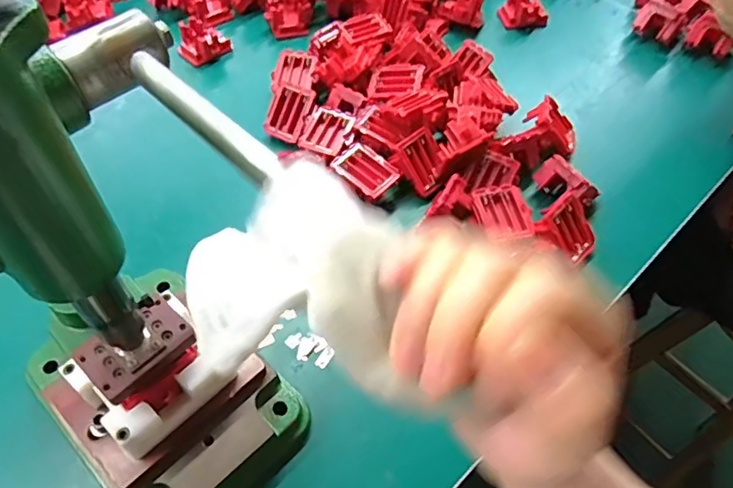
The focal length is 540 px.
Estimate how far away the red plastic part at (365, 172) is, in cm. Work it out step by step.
Endpoints: (344, 151), (387, 191)
Actual span ≈ 6.3 cm
Span in pixels = sqrt((387 - 344)^2 + (191 - 151)^2) = 59 px
Depth = focal length * actual span / span in pixels = 540 * 6.3 / 59 = 57.7 cm
